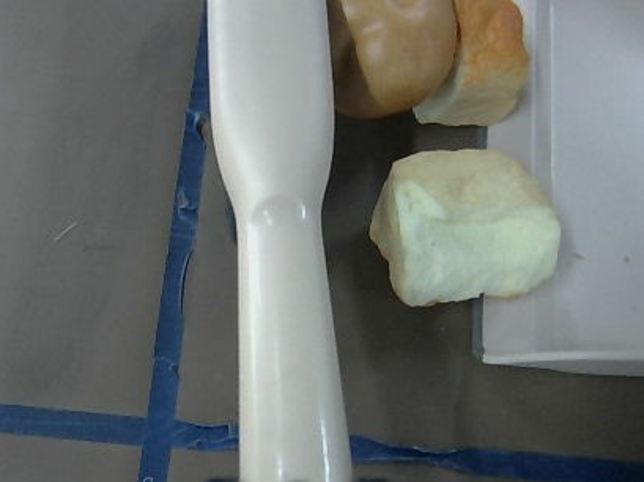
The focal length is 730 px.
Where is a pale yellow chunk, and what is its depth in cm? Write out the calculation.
Pixel: (465, 224)
Endpoints: (370, 234), (558, 216)
Span in the image = √((558 − 370)² + (234 − 216)²) = 189 px
Real span ≈ 6.5 cm
Depth = focal length × real span ÷ span in the image = 730 × 6.5 ÷ 189 = 25.1 cm
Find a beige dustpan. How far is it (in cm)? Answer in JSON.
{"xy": [630, 123], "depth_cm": 30.9}
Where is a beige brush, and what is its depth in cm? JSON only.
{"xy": [276, 282], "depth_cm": 17.1}
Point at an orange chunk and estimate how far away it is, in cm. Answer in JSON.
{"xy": [487, 44], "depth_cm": 27.2}
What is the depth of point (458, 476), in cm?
25.3
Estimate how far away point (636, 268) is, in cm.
28.4
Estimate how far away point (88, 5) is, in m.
0.33
